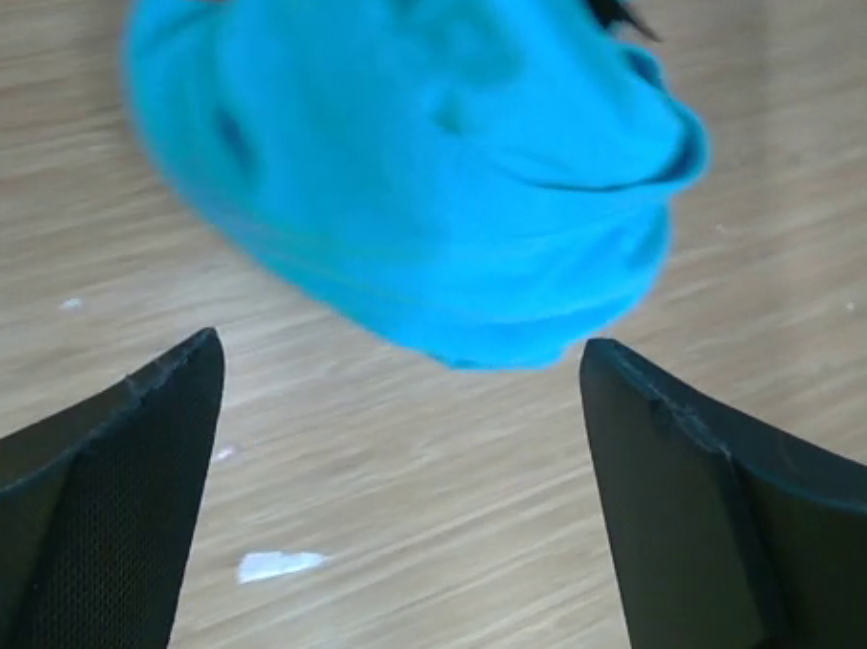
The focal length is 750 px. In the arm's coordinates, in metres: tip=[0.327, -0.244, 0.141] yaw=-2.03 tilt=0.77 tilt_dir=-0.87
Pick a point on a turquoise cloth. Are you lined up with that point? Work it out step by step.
Turquoise cloth: at (404, 111)
Going straight down, the gripper lands at: (314, 276)
Offset right in the image ≈ 0.019 m
Offset up in the image ≈ 0.046 m
Image right, in the arm's axes = (cos(yaw), sin(yaw)) = (cos(-2.03), sin(-2.03)) = (-0.443, -0.896)
Image up, in the arm's axes = (-sin(yaw), cos(yaw)) = (0.896, -0.443)
Move = offset right × image right + offset up × image up = 0.019 × (-0.443, -0.896) + 0.046 × (0.896, -0.443) = (0.033, -0.037) m
Goal = tip + move = (0.327, -0.244) + (0.033, -0.037) = (0.360, -0.281) m
Distance to move = √(0.033² + (-0.037)²) = 0.050 m
Lined up (within 0.02 m)? 0.050 ≥ 0.02, so no
